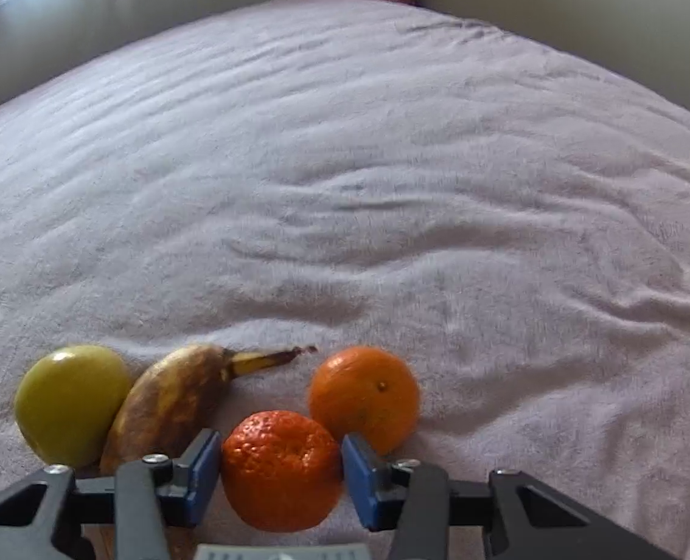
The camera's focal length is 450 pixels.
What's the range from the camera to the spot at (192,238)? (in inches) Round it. Approximately 13 inches.
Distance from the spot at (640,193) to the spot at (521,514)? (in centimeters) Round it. Around 35 centimeters, point to point.
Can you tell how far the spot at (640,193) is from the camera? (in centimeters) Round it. The spot at (640,193) sits about 32 centimeters away.
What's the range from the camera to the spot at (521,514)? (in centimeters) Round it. The camera is 7 centimeters from the spot at (521,514).
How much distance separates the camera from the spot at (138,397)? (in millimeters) It's roughly 188 millimeters from the lens.
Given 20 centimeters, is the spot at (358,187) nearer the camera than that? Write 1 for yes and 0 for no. 0
